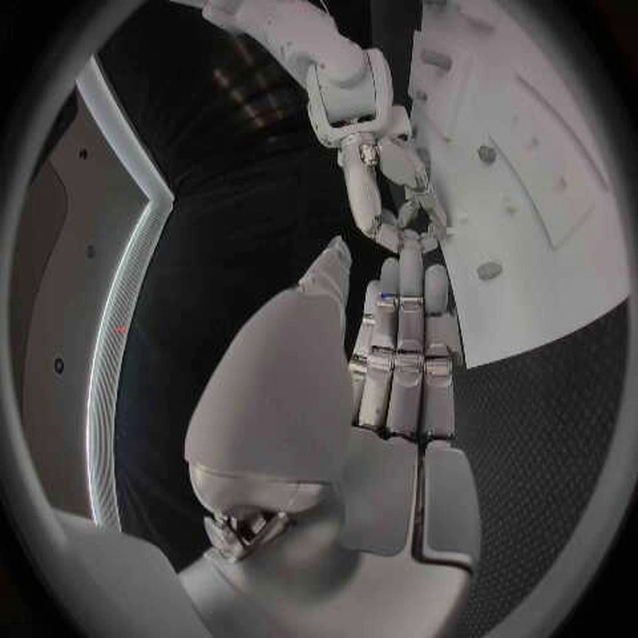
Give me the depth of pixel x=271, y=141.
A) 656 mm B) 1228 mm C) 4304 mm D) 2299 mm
B)
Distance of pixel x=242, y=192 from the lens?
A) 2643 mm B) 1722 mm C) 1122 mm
C)
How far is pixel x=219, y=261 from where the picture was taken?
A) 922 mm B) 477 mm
A)
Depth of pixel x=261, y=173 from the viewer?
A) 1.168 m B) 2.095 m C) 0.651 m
A)
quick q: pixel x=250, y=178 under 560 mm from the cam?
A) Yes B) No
B)
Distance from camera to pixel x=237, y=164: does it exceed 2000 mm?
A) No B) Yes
A)
